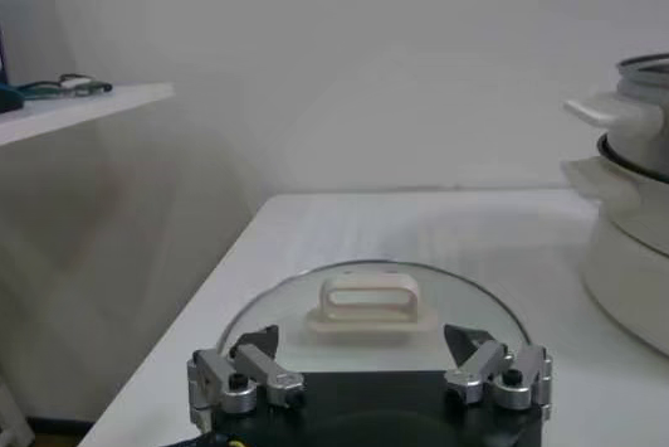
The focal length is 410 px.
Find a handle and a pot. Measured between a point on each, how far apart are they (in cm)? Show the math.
Handle: pixel (629, 116), depth ≈ 30.9 cm
Pot: pixel (668, 116), depth ≈ 29.4 cm
Offset across the image ≈ 1.8 cm
Depth offset = 30.9 - 29.4 = 1.5 cm
Distance = √(offset across the image² + depth offset²) = √(1.8² + 1.5²) = 2.3 cm
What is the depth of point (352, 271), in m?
0.486
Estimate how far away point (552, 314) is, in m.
0.404
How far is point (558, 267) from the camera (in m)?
0.478
